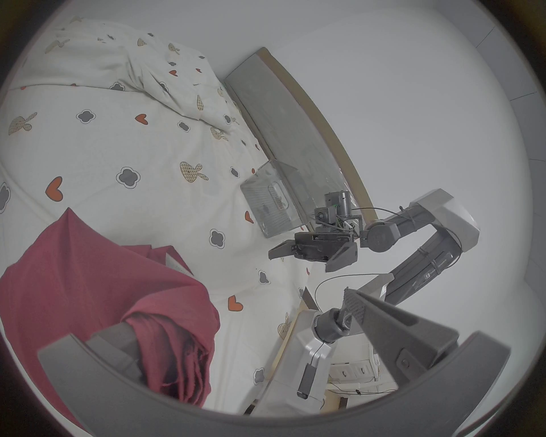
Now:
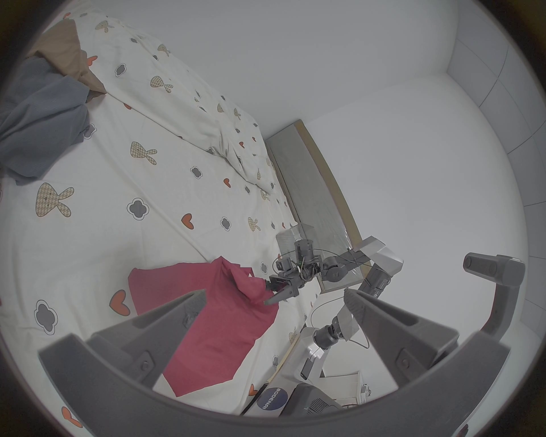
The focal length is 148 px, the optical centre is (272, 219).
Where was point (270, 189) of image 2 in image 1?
[226, 124]
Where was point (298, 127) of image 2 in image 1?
[263, 55]
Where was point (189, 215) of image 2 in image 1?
[59, 179]
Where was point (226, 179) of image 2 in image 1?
[141, 115]
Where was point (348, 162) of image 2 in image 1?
[332, 88]
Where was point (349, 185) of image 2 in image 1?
[337, 115]
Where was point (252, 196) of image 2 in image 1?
[192, 134]
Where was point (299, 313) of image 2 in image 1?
[292, 292]
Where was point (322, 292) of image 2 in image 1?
hidden
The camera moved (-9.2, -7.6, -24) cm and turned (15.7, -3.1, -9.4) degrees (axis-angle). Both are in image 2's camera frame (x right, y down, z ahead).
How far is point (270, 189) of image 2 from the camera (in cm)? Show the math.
In image 1: (226, 124)
Lens distortion: too large to triangulate
Depth ≈ 84.7 cm
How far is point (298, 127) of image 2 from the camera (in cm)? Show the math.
In image 1: (263, 55)
Lens distortion: too large to triangulate
Depth ≈ 126.2 cm
